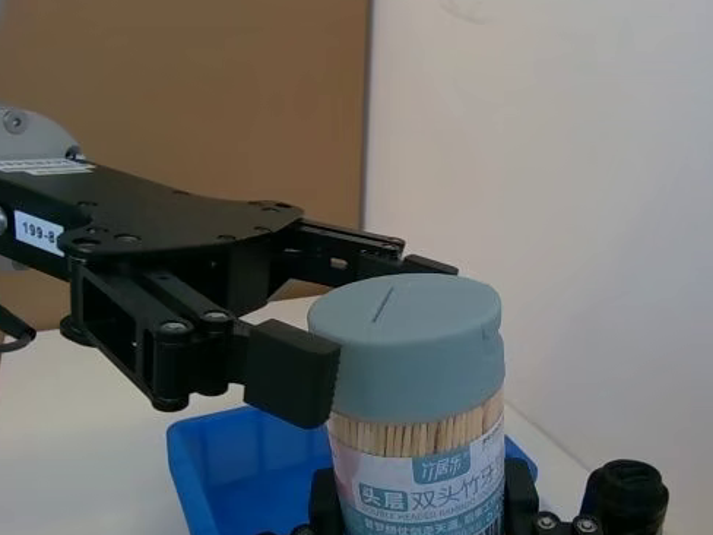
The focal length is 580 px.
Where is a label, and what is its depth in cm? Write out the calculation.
Location: (421, 516)
Endpoints: (344, 512), (502, 495)
Apparent size = √((502 − 344)² + (512 − 495)²) = 159 px
Actual size ≈ 3.9 cm
Distance = focal length × actual size / apparent size = 580 × 3.9 / 159 = 14.2 cm
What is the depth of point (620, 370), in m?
0.498
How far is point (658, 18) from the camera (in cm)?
41.4
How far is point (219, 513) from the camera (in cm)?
46.3
